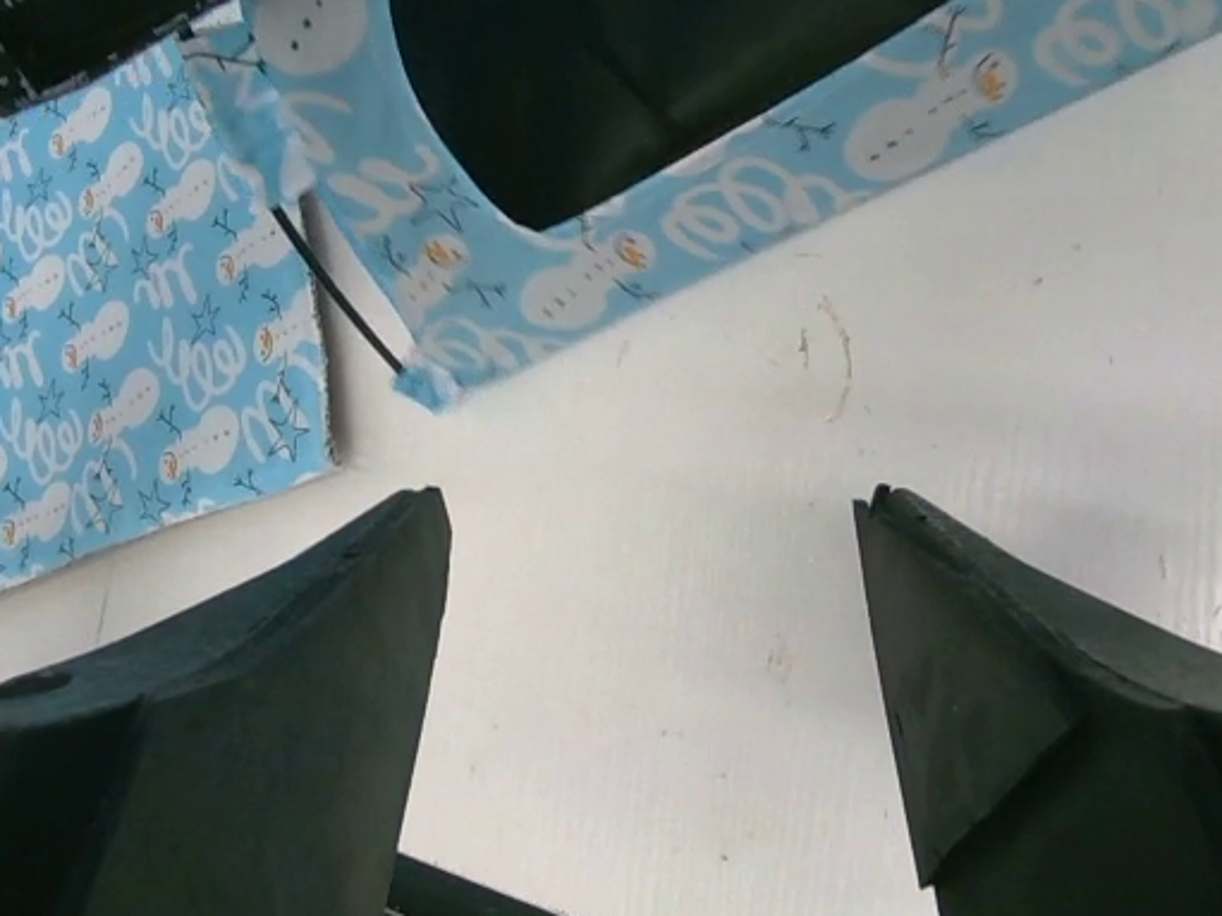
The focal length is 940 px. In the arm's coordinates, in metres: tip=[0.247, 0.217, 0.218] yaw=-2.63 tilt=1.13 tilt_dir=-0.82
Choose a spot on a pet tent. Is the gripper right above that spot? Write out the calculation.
Pet tent: at (455, 82)
Going straight down, the gripper lands at: (922, 541)
Gap right in the picture: about -0.133 m
Gap up in the picture: about 0.158 m
Picture right, in the arm's axes = (cos(yaw), sin(yaw)) = (cos(-2.63), sin(-2.63)) = (-0.872, -0.490)
Picture up, in the arm's axes = (-sin(yaw), cos(yaw)) = (0.490, -0.872)
Move = gap right * picture right + gap up * picture up = -0.133 * (-0.872, -0.490) + 0.158 * (0.490, -0.872) = (0.193, -0.073) m
Target = tip + move = (0.247, 0.217) + (0.193, -0.073) = (0.440, 0.144) m
Distance to move = sqrt(0.193^2 + (-0.073)^2) = 0.206 m
Lined up (within 0.02 m)? 0.206 >= 0.02, so no
